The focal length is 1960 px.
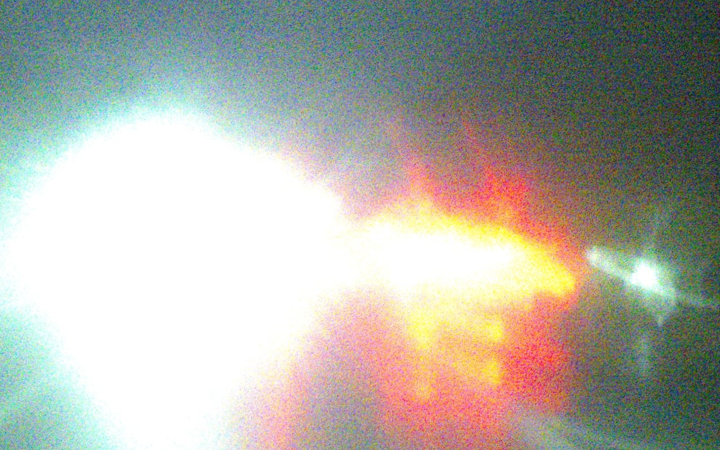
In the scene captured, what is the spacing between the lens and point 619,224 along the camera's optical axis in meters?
32.9

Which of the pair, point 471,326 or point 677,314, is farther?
point 471,326

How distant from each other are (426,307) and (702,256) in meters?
5.11

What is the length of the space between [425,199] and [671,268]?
468 centimetres

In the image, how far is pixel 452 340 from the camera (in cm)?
3504

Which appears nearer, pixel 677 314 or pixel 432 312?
pixel 677 314

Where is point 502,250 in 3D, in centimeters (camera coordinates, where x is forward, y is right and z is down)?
(3506, 254, 45)

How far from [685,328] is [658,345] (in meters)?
0.54

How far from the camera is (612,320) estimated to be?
32.9 meters

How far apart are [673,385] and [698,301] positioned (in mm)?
1450

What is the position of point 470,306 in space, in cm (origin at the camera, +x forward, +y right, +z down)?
(3503, 196, 145)

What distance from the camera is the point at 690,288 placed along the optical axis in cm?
3275

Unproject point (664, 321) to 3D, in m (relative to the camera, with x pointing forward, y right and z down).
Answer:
(32.82, 5.09, 1.60)

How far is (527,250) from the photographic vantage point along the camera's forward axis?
115ft

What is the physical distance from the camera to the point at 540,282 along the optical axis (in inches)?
1375

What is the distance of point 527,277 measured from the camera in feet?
115

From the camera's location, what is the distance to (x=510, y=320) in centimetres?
3499

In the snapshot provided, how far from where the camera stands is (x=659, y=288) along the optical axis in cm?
3279

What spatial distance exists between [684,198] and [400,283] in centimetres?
541

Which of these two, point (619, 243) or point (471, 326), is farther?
point (471, 326)

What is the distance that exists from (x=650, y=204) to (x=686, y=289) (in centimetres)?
152
